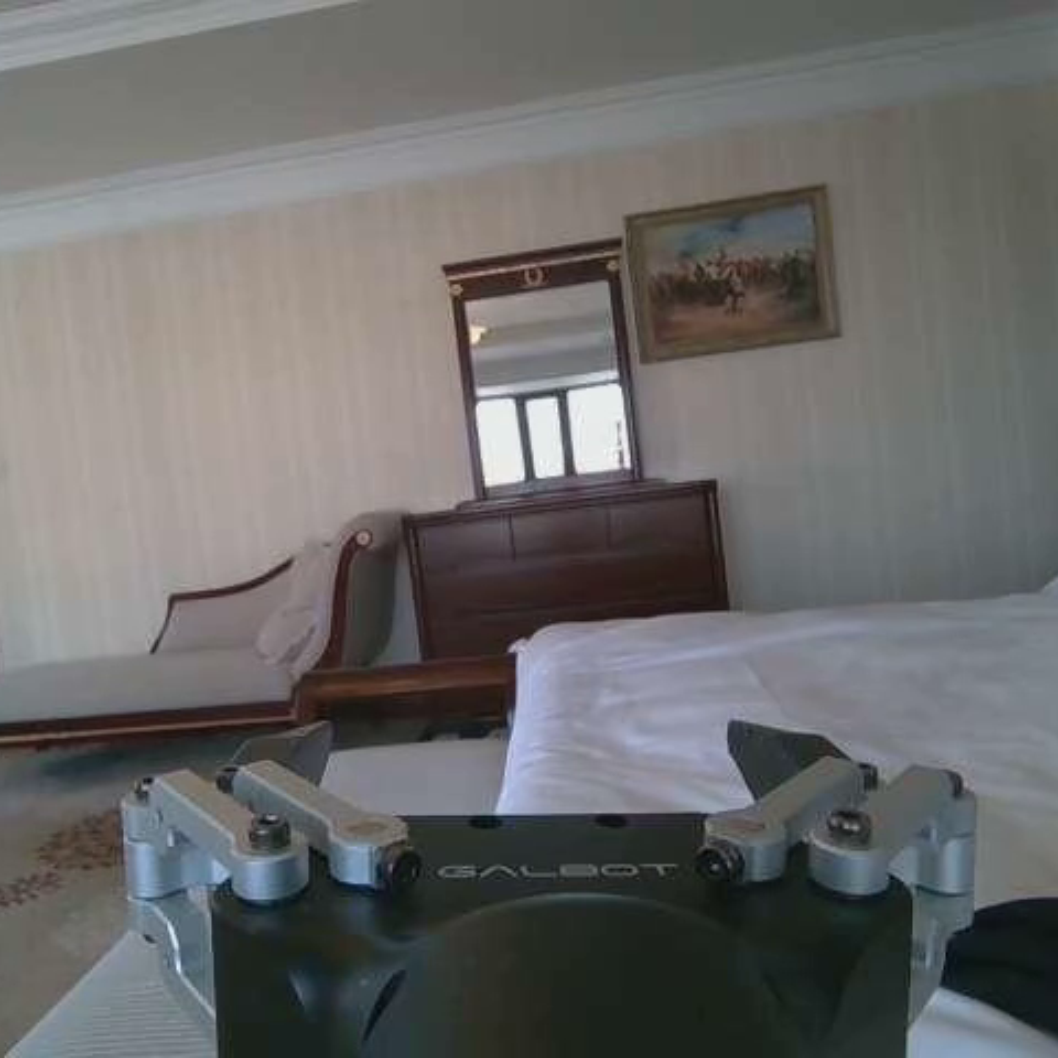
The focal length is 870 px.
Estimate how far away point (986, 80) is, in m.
3.35
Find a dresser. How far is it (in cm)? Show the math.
Position in the image: (503, 567)
Endpoints: (412, 588), (720, 546)
Apparent size = sqrt((720 - 412)**2 + (588 - 546)**2) = 311 px
Actual size ~ 114.3 cm
Distance = focal length * actual size / apparent size = 870 * 114.3 / 311 = 319.7 cm
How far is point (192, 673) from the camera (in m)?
3.25
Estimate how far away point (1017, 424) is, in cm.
342.4
